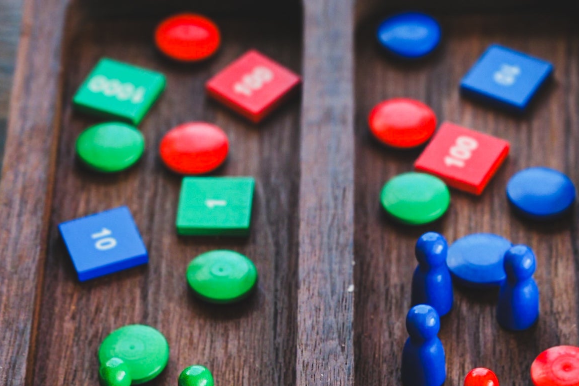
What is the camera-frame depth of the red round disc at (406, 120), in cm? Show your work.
Opposite edges: (368, 123), (436, 123)
Physical span across the line of sight ~ 2.1 cm
Span in the image = 436 - 368 = 68 px
Focal length ~ 2390 px
Distance from the camera = focal length * physical span / span in the image = 2390 * 2.1 / 68 = 73.8 cm
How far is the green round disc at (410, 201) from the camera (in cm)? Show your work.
Opposite edges: (379, 198), (450, 198)
Physical span across the line of sight ~ 2.1 cm
Span in the image = 450 - 379 = 71 px
Distance from the camera = focal length * physical span / span in the image = 2390 * 2.1 / 71 = 70.7 cm
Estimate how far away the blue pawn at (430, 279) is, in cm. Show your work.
Opposite edges: (440, 234), (440, 316)
Physical span across the line of sight ~ 2.3 cm
Span in the image = 316 - 234 = 82 px
Distance from the camera = focal length * physical span / span in the image = 2390 * 2.3 / 82 = 67.0 cm
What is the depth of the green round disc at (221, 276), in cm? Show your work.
Opposite edges: (186, 276), (257, 276)
Physical span across the line of sight ~ 2.1 cm
Span in the image = 257 - 186 = 71 px
Distance from the camera = focal length * physical span / span in the image = 2390 * 2.1 / 71 = 70.7 cm
